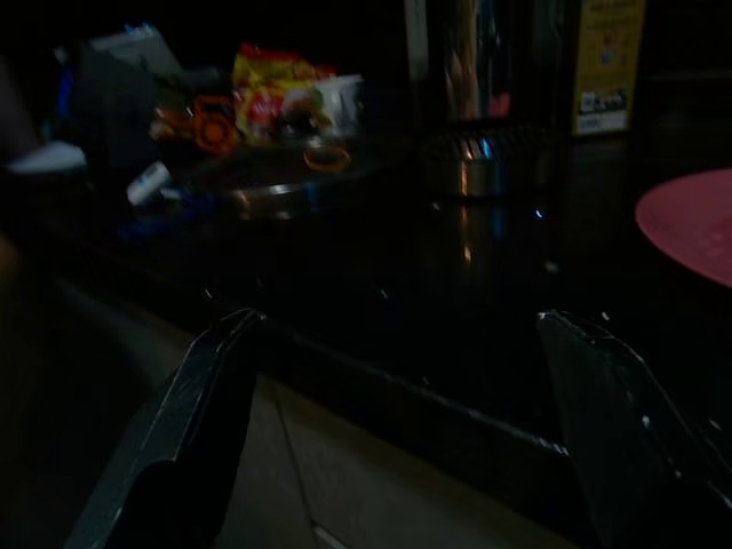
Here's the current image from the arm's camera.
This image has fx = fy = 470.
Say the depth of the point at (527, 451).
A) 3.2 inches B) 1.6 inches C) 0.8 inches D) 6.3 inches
D)
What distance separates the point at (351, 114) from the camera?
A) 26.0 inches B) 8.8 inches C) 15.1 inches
A)
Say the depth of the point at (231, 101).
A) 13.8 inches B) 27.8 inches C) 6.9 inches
B)
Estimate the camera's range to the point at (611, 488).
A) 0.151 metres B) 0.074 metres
B)
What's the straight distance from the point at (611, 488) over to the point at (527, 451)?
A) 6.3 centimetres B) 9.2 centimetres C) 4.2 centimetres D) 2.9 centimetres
B)
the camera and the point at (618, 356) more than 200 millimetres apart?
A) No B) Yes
A)
